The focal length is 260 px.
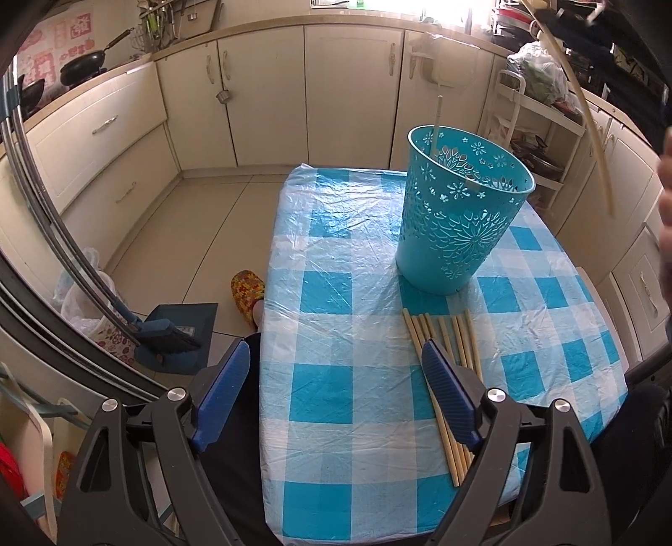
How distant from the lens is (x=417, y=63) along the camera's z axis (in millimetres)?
681

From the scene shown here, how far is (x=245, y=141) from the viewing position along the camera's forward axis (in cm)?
104.0

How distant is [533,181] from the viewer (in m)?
0.172

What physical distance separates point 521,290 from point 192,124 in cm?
136.1

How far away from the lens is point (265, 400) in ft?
0.669

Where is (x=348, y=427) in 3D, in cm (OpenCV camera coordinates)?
(1.3, 13.2, 19.2)

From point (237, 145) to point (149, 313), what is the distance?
83.4cm

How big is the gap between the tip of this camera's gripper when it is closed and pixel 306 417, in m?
0.114

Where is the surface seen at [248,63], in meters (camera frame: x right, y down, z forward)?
(-0.342, -0.834, 0.736)

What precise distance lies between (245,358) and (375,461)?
0.154 metres

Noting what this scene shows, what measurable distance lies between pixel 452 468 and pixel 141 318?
3.104 ft

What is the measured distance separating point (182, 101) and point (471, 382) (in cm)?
135.7

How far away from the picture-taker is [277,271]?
0.296 metres

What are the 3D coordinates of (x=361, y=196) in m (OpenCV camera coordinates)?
(0.043, -0.119, 0.391)

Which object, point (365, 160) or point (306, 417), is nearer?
point (306, 417)

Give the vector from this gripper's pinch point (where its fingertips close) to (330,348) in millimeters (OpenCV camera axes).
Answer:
(-3, 38, 111)

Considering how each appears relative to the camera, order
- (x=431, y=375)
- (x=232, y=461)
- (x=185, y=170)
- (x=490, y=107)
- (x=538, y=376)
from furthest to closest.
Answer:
(x=185, y=170)
(x=490, y=107)
(x=538, y=376)
(x=232, y=461)
(x=431, y=375)

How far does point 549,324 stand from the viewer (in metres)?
0.247

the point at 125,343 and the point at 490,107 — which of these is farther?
the point at 490,107

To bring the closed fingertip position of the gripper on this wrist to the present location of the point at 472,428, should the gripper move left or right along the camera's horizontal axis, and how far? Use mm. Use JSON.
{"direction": "right", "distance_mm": 43}

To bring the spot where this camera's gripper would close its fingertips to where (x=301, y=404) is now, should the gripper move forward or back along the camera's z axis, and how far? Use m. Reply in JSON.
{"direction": "forward", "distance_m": 0.074}

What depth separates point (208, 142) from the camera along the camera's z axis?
3.394 ft

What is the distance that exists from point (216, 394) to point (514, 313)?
0.326m

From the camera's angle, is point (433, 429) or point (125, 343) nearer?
point (433, 429)

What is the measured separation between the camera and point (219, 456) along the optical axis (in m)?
0.181

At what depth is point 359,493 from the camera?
0.497ft

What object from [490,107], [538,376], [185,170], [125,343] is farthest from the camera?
[185,170]
